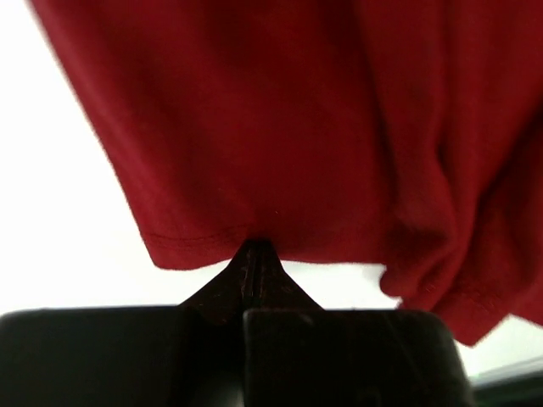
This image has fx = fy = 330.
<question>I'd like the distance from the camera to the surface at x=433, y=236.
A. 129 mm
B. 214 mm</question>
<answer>A</answer>
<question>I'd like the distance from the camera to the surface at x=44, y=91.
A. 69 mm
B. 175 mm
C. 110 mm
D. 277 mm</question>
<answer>C</answer>
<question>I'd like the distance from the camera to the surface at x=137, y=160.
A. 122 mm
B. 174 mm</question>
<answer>A</answer>
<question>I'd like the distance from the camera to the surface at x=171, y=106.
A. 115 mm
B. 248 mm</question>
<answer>A</answer>
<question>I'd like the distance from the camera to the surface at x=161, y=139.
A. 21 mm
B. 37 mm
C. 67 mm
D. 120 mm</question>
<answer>D</answer>
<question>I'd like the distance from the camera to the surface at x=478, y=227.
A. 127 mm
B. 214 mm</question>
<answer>A</answer>
